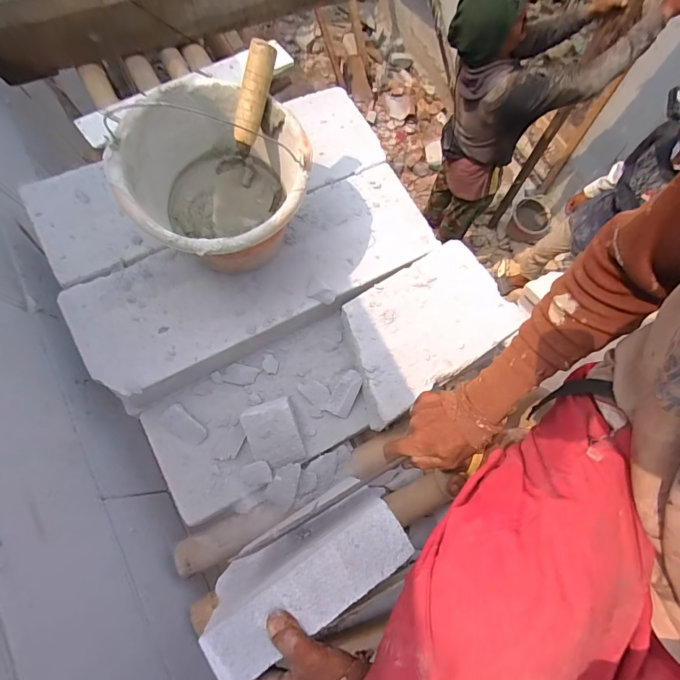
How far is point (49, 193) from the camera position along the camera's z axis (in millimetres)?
710

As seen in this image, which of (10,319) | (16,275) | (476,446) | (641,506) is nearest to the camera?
(641,506)

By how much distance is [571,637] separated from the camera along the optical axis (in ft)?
0.851

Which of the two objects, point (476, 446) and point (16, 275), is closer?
point (476, 446)

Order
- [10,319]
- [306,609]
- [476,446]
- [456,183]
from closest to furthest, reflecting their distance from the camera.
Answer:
[306,609] < [476,446] < [10,319] < [456,183]

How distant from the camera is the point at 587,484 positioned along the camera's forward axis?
30.9cm

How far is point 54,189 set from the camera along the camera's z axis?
714mm

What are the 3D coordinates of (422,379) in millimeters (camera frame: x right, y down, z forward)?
(131, 62, 621)

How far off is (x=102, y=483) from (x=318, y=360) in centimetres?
38.3

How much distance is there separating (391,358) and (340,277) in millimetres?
164

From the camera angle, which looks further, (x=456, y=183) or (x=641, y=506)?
(x=456, y=183)

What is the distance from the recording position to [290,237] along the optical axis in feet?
2.295

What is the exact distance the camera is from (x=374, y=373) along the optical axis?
24.48 inches

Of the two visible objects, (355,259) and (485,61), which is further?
(485,61)

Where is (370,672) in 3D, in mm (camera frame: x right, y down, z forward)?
(25, 272, 317)

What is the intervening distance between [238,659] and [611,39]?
6.816 ft

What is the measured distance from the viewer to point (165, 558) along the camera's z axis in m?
0.643

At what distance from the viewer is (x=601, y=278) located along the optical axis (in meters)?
0.337

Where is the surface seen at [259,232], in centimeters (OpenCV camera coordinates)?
(-9.8, -13.2, 51.4)

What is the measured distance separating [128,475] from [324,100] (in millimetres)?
773

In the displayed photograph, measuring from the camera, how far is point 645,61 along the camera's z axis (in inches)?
70.79

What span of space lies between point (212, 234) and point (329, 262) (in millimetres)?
187

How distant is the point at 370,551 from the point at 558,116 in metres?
2.391
